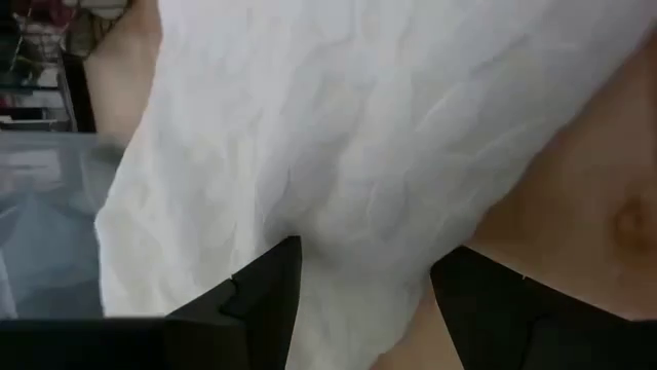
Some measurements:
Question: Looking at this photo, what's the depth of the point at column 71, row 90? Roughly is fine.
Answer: around 39 centimeters

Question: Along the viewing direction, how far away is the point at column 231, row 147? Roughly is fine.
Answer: around 13 centimeters

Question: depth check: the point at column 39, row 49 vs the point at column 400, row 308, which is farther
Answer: the point at column 39, row 49

